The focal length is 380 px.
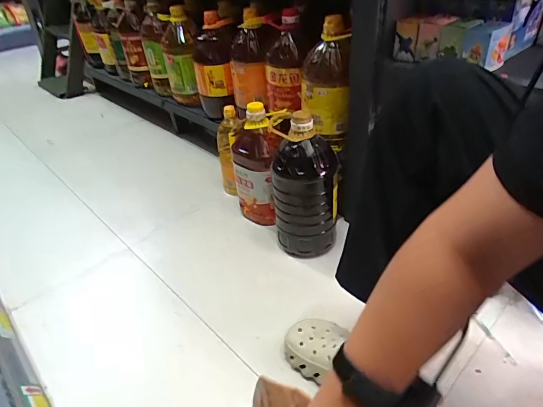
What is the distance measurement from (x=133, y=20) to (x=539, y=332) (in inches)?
71.70

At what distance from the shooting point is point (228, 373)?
728mm

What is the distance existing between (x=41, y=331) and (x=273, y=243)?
1.759 ft

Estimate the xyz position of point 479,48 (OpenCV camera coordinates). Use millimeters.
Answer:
(356, -266, 649)

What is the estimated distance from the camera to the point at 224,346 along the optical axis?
780mm

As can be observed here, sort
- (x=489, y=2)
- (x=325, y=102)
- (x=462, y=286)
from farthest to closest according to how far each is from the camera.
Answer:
(x=325, y=102)
(x=489, y=2)
(x=462, y=286)

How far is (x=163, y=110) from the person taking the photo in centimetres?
164.3

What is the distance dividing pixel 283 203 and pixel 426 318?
55.1 cm

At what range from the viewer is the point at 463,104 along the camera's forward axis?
38.3cm

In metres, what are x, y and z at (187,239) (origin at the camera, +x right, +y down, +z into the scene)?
(-0.225, 0.096, 1.011)

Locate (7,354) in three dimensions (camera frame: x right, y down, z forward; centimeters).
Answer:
(-40.3, 23.0, 57.9)

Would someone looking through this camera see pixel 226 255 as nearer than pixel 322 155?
No

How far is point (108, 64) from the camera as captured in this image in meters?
1.986

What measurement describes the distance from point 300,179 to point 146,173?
36.95 inches

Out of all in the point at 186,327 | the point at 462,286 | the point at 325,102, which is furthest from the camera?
the point at 325,102

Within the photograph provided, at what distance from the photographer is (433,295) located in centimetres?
30.9

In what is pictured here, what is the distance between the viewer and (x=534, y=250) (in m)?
0.283

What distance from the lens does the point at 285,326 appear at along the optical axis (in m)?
0.811

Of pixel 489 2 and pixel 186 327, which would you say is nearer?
pixel 489 2

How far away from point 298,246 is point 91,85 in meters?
1.924

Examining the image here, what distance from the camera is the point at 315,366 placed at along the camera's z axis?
0.661m

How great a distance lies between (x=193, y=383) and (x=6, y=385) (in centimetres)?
29.7
